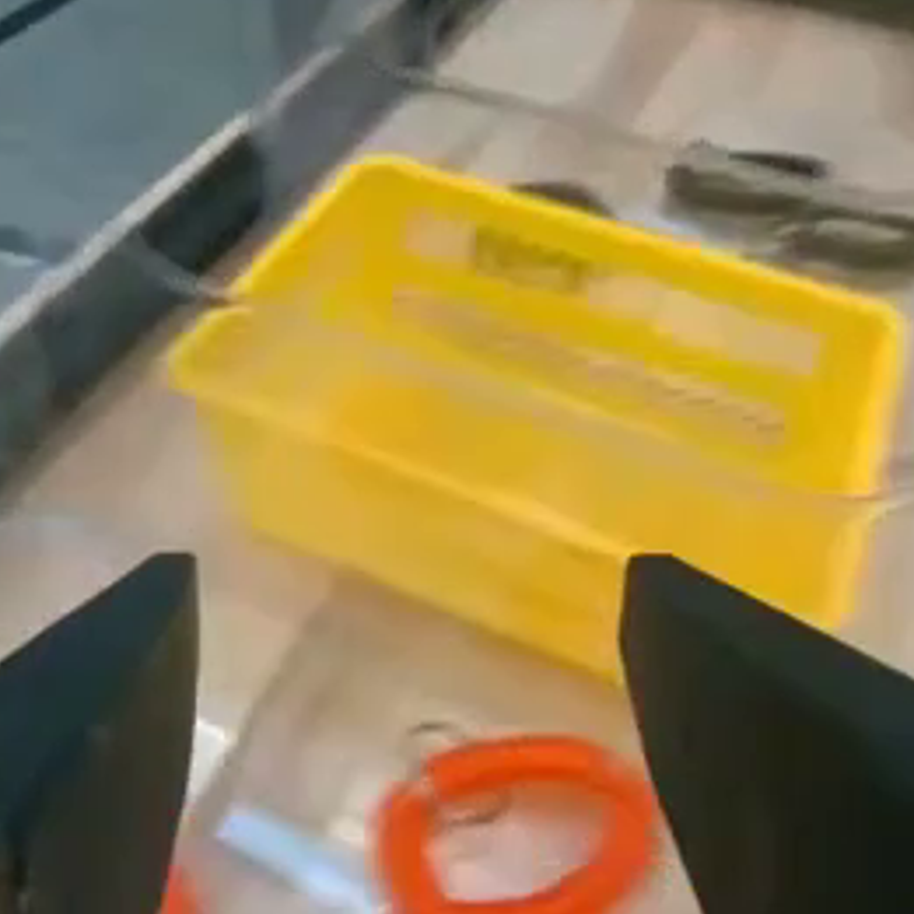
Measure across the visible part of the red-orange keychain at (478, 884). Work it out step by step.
Actual size ~ 5.4 cm
Edges: (386, 884), (639, 884)
Apparent size = 639 - 386 = 253 px
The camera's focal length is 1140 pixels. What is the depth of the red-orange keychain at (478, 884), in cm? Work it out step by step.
Depth = focal length * actual size / apparent size = 1140 * 5.4 / 253 = 24.3 cm
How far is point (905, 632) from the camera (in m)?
0.288
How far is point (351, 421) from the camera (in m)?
0.330
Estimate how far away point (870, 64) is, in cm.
52.2
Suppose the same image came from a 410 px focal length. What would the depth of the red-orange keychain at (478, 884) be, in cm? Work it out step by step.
Depth = focal length * actual size / apparent size = 410 * 5.4 / 253 = 8.8 cm
